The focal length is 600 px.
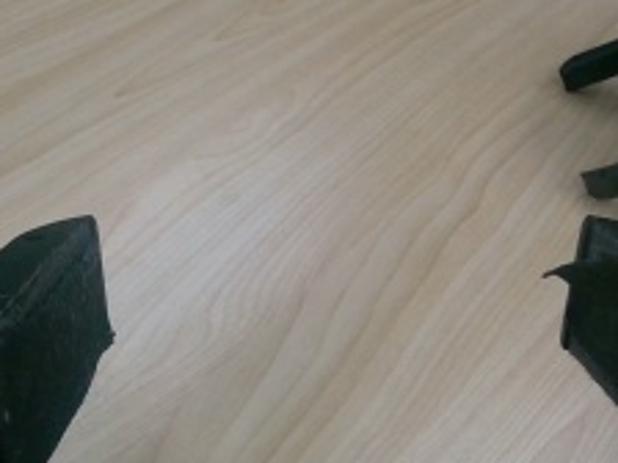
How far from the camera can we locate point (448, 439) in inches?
10.55

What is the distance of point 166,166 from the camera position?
32.4cm

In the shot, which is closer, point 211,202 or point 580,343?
point 580,343

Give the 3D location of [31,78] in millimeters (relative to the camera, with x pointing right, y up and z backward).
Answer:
(-158, 87, -342)

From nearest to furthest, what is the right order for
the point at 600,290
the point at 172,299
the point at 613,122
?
the point at 600,290, the point at 172,299, the point at 613,122

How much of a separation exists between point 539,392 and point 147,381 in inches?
7.28

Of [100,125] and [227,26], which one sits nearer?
[100,125]

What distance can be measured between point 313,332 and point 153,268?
84 millimetres

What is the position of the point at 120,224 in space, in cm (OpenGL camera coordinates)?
(-9.5, 0.3, -30.1)

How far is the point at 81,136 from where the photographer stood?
0.33 m

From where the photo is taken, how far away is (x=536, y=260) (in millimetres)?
327

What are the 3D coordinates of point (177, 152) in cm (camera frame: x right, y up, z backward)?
(-7.2, 4.3, -33.0)

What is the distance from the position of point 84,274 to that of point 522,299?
26.5 centimetres

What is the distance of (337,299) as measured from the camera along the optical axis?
29.7cm

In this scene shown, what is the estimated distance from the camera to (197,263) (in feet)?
0.97

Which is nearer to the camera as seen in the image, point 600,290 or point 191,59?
point 600,290

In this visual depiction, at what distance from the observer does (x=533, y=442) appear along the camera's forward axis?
0.896ft

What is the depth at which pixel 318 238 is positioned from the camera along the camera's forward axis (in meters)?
0.31

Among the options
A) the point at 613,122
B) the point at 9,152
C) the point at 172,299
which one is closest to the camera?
the point at 172,299

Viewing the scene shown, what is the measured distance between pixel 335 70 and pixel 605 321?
0.31m

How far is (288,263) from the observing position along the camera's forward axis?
0.30 m

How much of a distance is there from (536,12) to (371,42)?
0.453ft

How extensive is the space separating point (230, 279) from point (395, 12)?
23.7 centimetres
